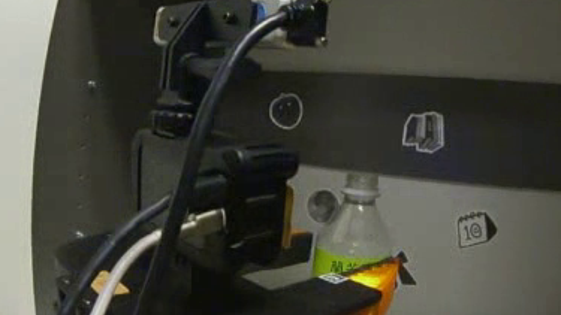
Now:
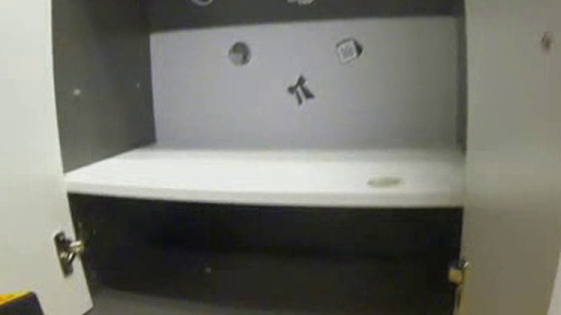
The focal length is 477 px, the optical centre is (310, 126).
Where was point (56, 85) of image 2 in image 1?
[39, 230]
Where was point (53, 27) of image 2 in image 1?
[41, 149]
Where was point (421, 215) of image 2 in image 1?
out of view
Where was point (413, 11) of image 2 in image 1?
out of view
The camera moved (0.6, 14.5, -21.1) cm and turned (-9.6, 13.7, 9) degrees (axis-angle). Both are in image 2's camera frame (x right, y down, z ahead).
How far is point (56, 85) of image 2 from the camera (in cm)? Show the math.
Same point in image 1: (39, 230)
Lens distortion: too large to triangulate
Estimated depth ≈ 52.4 cm
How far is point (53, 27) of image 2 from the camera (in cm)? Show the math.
Same point in image 1: (41, 149)
Lens distortion: too large to triangulate
Estimated depth ≈ 51.1 cm
